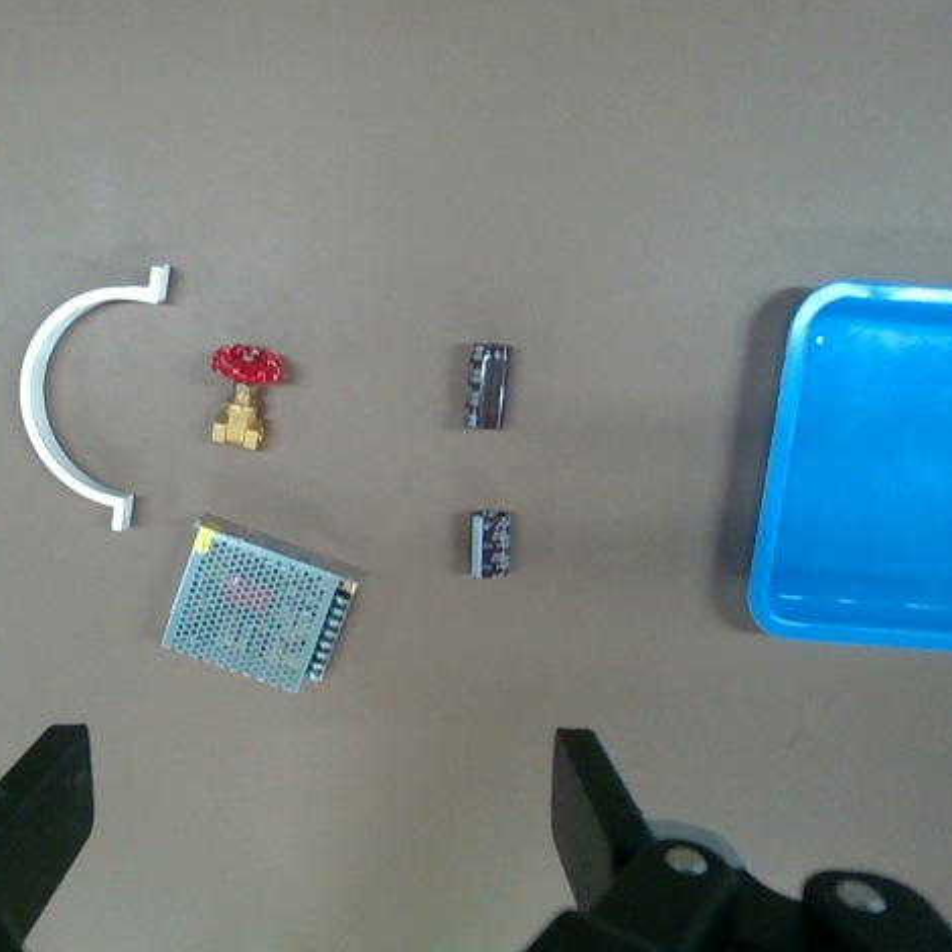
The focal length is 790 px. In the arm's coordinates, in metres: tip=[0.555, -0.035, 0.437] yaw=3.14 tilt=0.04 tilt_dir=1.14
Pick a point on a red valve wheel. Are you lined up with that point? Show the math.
Red valve wheel: pixel (240, 363)
Going straight down, the gripper lands at: (368, 482)
Offset right in the image ~ -0.088 m
Offset up in the image ~ 0.092 m
Image right, in the arm's axes = (cos(yaw), sin(yaw)) = (cos(3.14), sin(3.14)) = (-1.000, 0.002)
Image up, in the arm's axes = (-sin(yaw), cos(yaw)) = (-0.002, -1.000)
Move = offset right * image right + offset up * image up = -0.088 * (-1.000, 0.002) + 0.092 * (-0.002, -1.000) = (0.088, -0.092) m
Goal = tip + move = (0.555, -0.035) + (0.088, -0.092) = (0.643, -0.127) m
Distance to move = sqrt(0.088**2 + (-0.092)**2) = 0.127 m
Lined up (within 0.02 m)? 0.127 >= 0.02, so no
